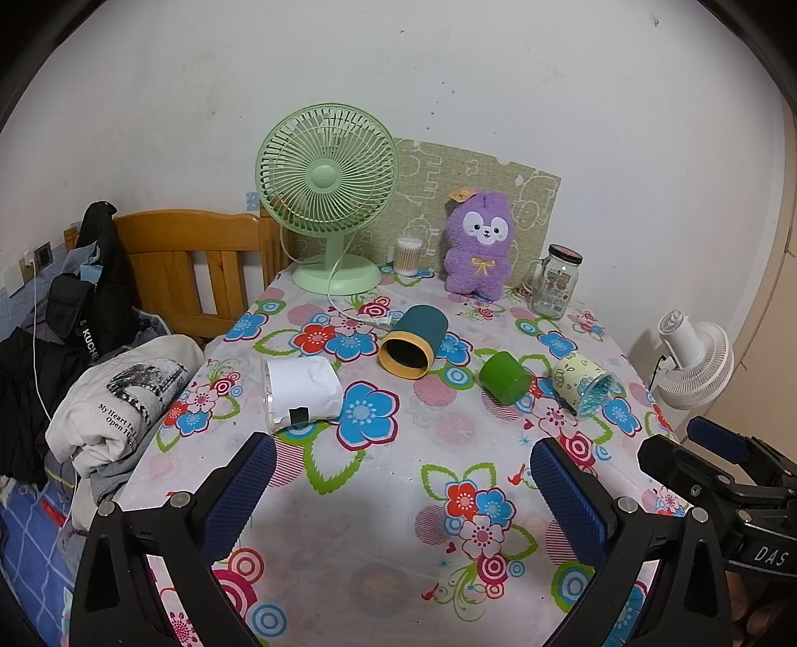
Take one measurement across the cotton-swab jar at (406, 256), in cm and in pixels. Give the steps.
Real size ≈ 8.5 cm
Edge pixels: (404, 276), (410, 236)
Size in the image = √((410 - 404)² + (276 - 236)²) = 40 px
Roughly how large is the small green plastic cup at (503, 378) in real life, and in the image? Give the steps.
Real size ≈ 4.9 cm
Edge pixels: (490, 393), (519, 363)
Size in the image = √((519 - 490)² + (393 - 363)²) = 42 px
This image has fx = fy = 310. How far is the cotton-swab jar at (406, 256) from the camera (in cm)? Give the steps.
Depth = focal length × real size / size in the image = 310 × 8.5 / 40 = 65.9 cm
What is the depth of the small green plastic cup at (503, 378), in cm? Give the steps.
Depth = focal length × real size / size in the image = 310 × 4.9 / 42 = 36.2 cm
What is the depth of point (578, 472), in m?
0.081
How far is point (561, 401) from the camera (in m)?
0.377
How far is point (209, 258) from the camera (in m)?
0.629
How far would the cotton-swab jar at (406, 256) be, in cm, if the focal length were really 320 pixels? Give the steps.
Depth = focal length × real size / size in the image = 320 × 8.5 / 40 = 68.0 cm
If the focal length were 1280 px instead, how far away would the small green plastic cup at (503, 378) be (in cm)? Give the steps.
Depth = focal length × real size / size in the image = 1280 × 4.9 / 42 = 149.3 cm
